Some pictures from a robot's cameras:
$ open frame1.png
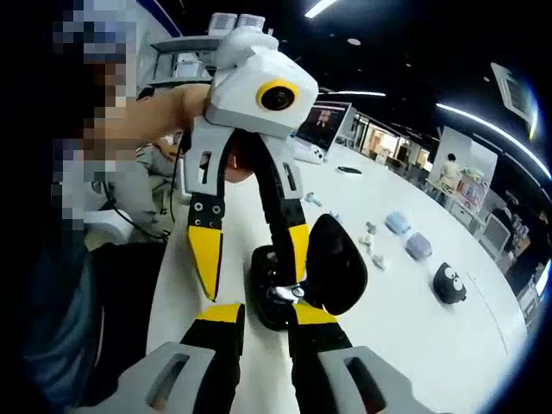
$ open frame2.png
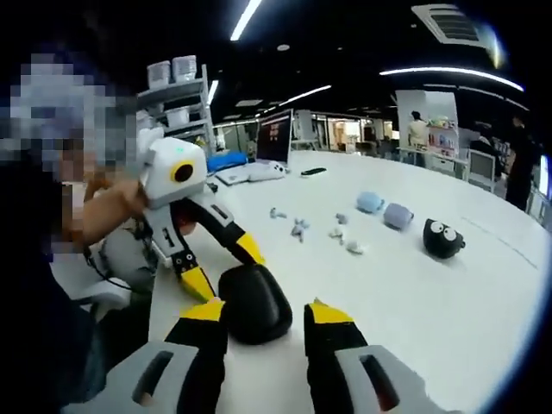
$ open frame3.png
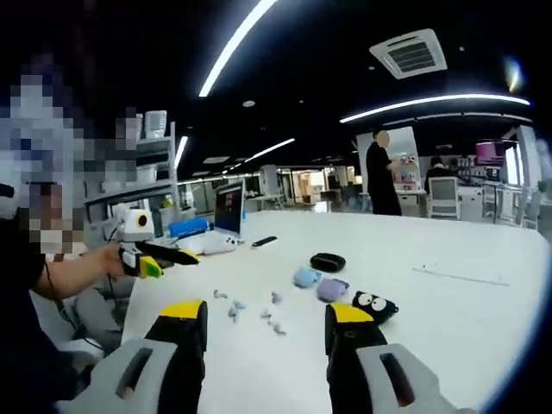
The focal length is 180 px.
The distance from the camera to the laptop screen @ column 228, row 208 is 84.2 centimetres.
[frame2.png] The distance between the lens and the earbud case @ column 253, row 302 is 13.7 centimetres.
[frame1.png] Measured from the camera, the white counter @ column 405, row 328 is 12.7 centimetres away.
